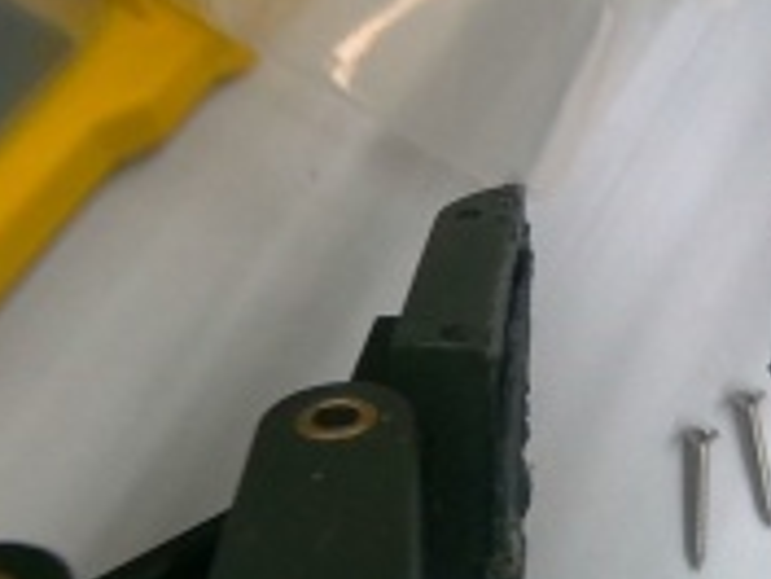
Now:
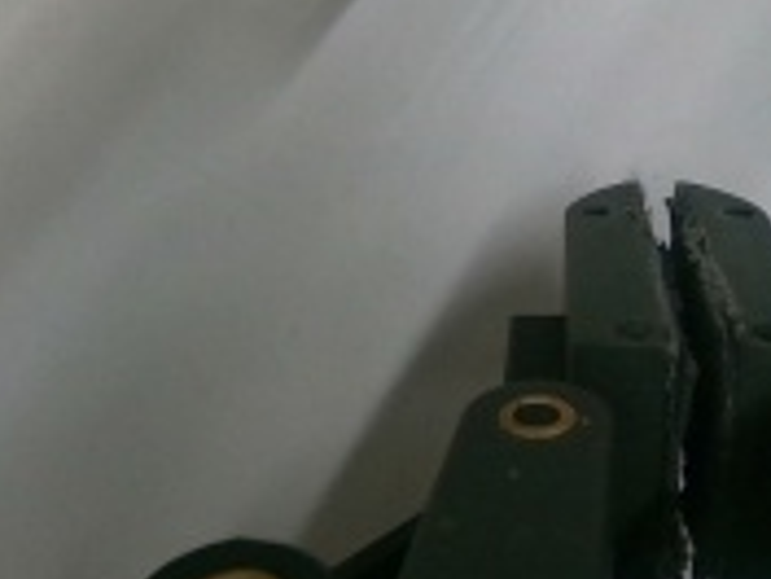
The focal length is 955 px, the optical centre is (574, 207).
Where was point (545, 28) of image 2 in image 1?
[617, 245]
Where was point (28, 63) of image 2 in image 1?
[293, 269]
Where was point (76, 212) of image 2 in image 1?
[329, 369]
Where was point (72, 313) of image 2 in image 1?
hidden
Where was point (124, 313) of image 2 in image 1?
hidden
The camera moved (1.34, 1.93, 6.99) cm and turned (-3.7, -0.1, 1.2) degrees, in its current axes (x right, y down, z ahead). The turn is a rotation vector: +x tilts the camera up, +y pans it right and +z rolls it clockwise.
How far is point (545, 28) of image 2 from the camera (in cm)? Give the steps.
In image 1: (617, 245)
Lens distortion: small
With the camera's turn undone = (617, 245) rotated by (3.7, 0.1, -1.2) degrees = (619, 182)
Disparity in y = 182 - 28 = 154 px
Pixels from centre = 182 - 207 = -25 px
Depth = (focal length * move down - pixels from centre * move ahead) / disparity = (955 * 1.93 - (-25) * 6.99) / 154 = (1843.15 - (-174.75)) / 154 = 2017.9 / 154 = 13.1 cm
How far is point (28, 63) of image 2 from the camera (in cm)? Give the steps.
In image 1: (293, 269)
Lens distortion: small
With the camera's turn undone = (293, 269) rotated by (3.7, 0.1, -1.2) degrees = (296, 213)
Disparity in x = 296 - 28 = 268 px
Pixels from centre = 296 - 574 = -278 px
Depth = (focal length * move right - pixels from centre * move ahead) / disparity = (955 * 1.34 - (-278) * 6.99) / 268 = (1279.7 - (-1943.22)) / 268 = 3222.92 / 268 = 12.0 cm
